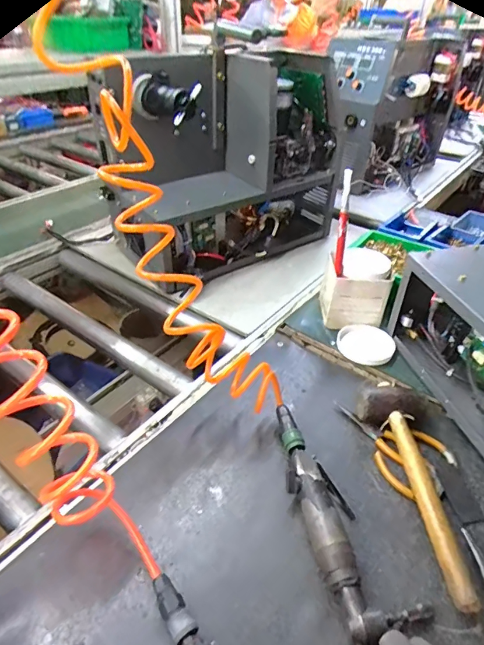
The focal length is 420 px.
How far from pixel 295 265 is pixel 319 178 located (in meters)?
0.217

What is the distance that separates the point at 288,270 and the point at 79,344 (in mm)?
1197

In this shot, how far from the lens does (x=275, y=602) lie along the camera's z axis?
45.0cm

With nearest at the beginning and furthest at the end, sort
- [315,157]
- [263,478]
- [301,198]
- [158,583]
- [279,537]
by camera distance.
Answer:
1. [158,583]
2. [279,537]
3. [263,478]
4. [315,157]
5. [301,198]

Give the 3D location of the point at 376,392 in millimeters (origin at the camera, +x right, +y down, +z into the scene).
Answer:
(197, 102, 608)

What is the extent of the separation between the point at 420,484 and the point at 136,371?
484mm

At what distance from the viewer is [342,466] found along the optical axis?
22.47 inches

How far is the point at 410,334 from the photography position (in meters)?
0.739

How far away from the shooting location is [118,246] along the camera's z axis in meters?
1.091

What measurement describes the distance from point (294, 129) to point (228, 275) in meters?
0.422

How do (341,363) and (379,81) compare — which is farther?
(379,81)

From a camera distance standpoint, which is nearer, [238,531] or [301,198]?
[238,531]

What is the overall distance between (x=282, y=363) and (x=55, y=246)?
0.737 m

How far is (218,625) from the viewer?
0.437 meters

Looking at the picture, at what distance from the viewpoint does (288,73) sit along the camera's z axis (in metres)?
0.946

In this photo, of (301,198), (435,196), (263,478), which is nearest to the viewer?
(263,478)

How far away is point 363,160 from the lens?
1.351m

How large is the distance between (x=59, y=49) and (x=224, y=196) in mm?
547

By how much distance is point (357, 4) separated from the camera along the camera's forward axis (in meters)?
2.258

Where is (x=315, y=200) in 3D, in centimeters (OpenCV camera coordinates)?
(20.0, -33.1, 113.0)

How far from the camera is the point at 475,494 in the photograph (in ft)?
1.789

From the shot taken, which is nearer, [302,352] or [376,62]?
[302,352]

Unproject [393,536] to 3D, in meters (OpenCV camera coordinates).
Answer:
(0.184, 0.259, 0.505)
